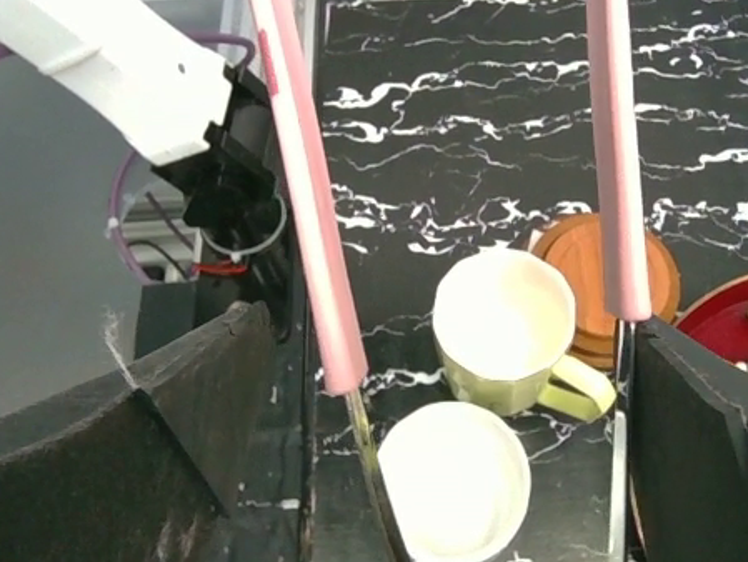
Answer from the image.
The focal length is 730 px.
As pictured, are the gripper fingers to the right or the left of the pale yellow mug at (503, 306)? left
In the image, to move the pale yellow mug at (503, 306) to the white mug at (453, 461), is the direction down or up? down
